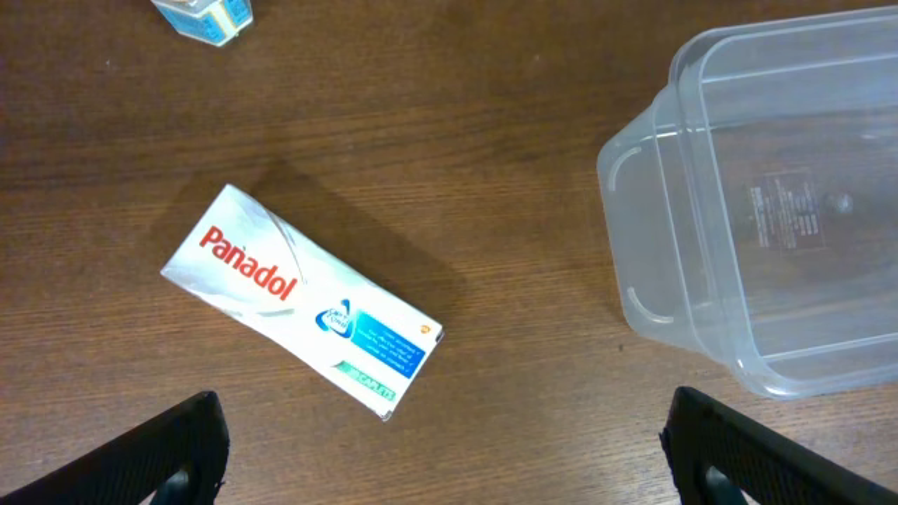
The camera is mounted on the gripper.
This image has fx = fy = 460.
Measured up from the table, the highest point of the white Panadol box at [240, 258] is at 3.2 cm.
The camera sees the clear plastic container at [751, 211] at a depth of 26.2 cm.
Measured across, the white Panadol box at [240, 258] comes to 4.5 cm.
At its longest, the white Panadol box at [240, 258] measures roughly 11.9 cm.
